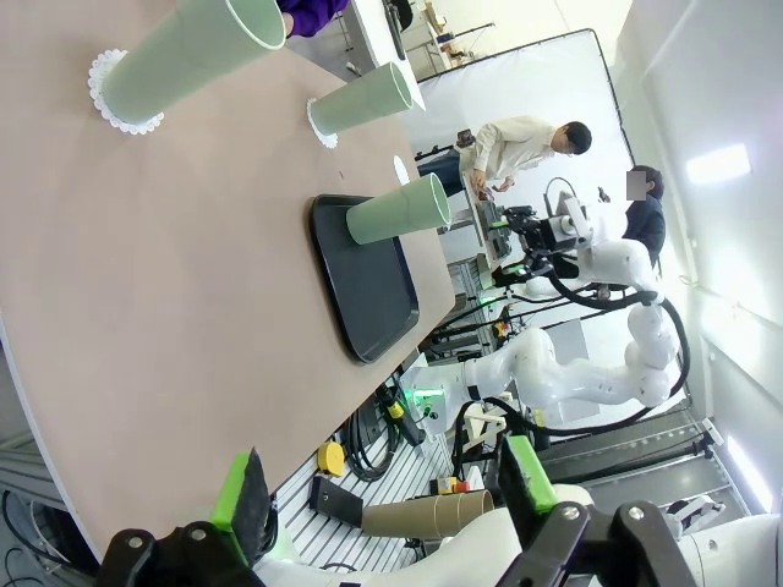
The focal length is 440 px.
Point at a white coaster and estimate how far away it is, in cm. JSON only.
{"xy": [110, 58], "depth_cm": 30.7}
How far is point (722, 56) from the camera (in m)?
2.437
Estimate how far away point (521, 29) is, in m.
4.039
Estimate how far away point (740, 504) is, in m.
2.740
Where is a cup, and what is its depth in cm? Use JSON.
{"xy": [417, 207], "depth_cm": 65.1}
